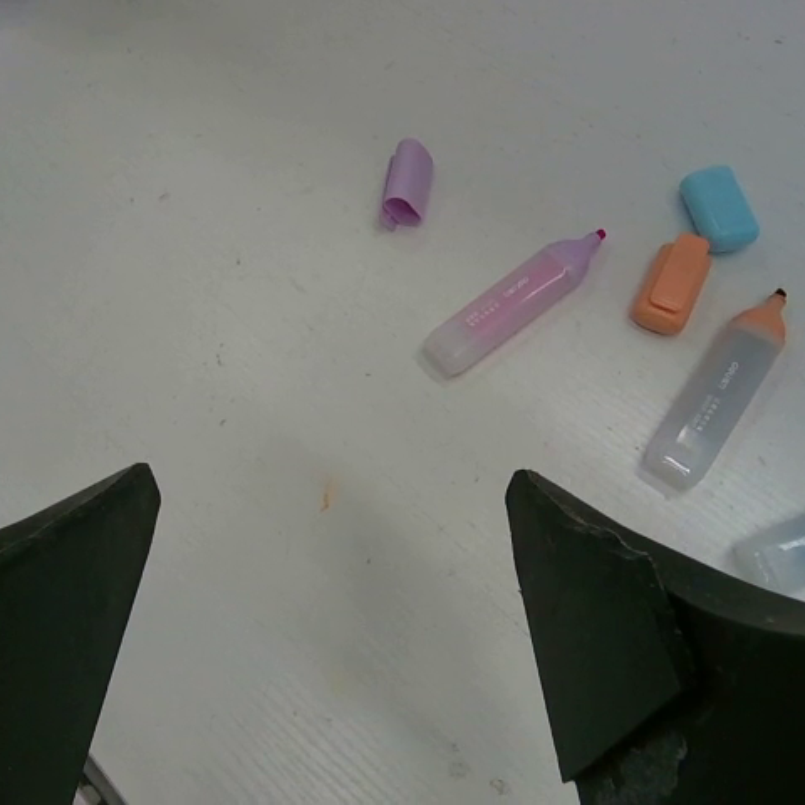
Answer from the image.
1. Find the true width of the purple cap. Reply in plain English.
Just about 24 mm.
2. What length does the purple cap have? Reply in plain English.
43 mm, roughly.
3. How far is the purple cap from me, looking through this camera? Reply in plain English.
323 mm from the camera.
